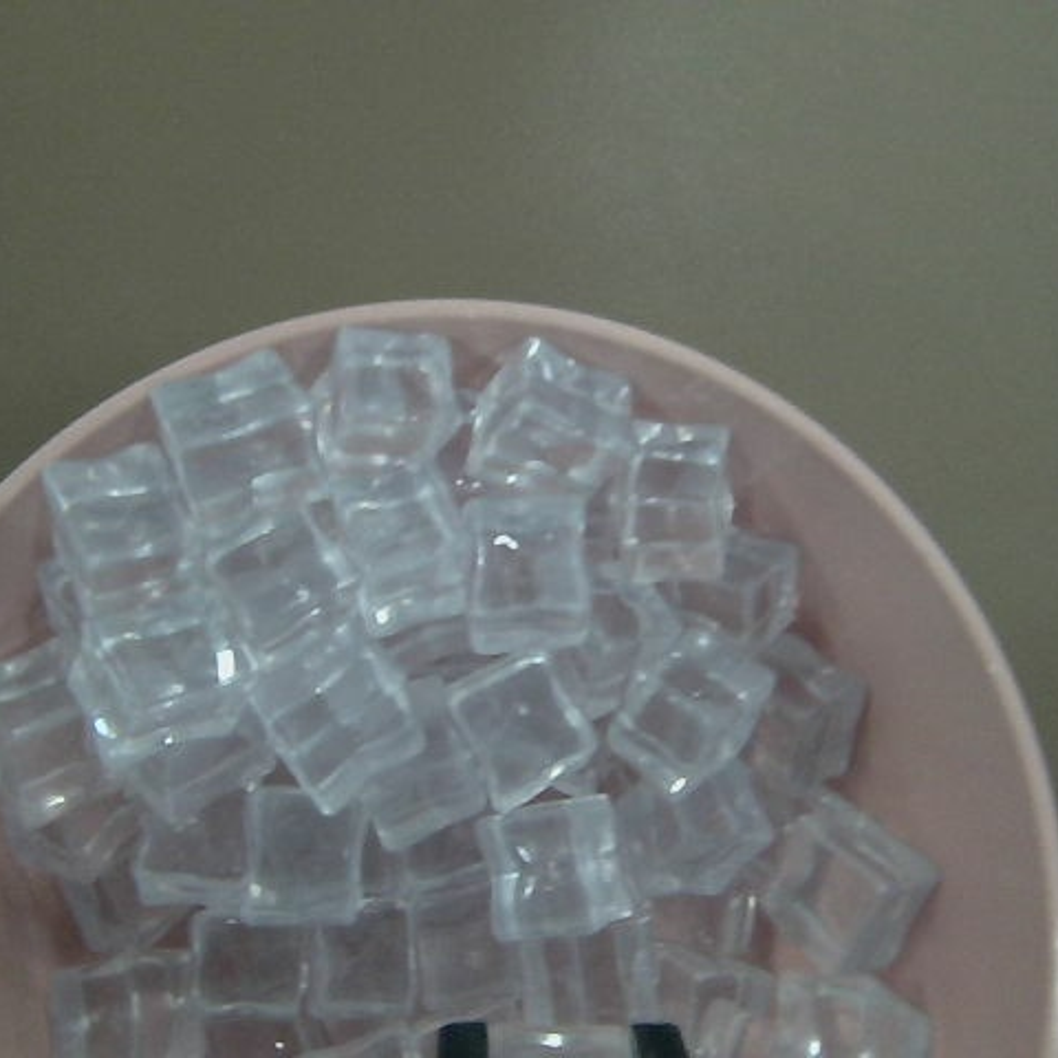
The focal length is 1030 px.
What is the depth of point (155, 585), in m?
0.173
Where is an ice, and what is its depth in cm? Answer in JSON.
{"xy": [847, 891], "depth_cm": 19.8}
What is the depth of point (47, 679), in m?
0.182
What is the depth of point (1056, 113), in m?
0.319
